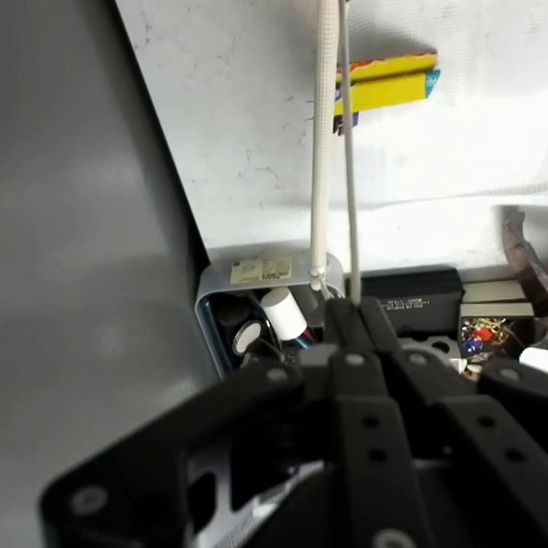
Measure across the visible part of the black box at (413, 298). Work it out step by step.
Actual span ≈ 6.5 cm
Edge pixels: (411, 273), (417, 334)
Span in the image = sqrt((417 - 411)^2 + (334 - 273)^2) = 61 px
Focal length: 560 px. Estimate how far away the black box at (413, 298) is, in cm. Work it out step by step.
Depth = focal length * actual span / span in the image = 560 * 6.5 / 61 = 59.7 cm
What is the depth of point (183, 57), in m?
0.450
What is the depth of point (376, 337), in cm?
14.2
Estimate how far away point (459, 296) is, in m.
0.556
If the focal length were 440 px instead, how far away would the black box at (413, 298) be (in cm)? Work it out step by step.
Depth = focal length * actual span / span in the image = 440 * 6.5 / 61 = 46.9 cm
